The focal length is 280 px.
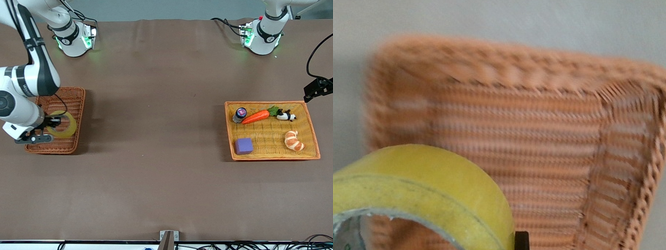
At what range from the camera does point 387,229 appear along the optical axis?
0.238m

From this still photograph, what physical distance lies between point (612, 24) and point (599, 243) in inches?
8.63

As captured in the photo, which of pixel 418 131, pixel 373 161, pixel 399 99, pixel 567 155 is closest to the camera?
pixel 373 161

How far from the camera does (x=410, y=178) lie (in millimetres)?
112

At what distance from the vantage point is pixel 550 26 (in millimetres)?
258

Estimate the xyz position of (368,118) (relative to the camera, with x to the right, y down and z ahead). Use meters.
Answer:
(-0.095, -0.005, 0.211)

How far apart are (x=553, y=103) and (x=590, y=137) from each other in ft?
0.175

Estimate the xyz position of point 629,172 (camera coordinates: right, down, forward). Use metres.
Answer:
(0.122, 0.044, 0.255)

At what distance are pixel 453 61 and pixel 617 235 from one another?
0.732 feet

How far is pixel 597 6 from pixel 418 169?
22.2cm

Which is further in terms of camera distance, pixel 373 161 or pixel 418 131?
pixel 418 131

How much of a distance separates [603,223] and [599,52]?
0.561 feet

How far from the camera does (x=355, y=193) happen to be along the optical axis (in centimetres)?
11.1

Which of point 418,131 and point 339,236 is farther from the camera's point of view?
point 418,131

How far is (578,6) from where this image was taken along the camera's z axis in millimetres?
255

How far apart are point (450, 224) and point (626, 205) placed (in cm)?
20.4

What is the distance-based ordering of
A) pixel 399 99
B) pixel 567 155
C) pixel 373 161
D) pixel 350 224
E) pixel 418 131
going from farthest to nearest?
pixel 567 155 > pixel 418 131 > pixel 399 99 > pixel 350 224 > pixel 373 161

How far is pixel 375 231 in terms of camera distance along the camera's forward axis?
233mm

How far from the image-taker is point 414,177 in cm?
11.4

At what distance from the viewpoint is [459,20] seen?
0.824 ft

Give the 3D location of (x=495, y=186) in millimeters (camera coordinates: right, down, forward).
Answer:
(-2, 34, 152)

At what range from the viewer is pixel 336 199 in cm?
11.1

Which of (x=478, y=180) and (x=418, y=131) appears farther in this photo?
(x=418, y=131)
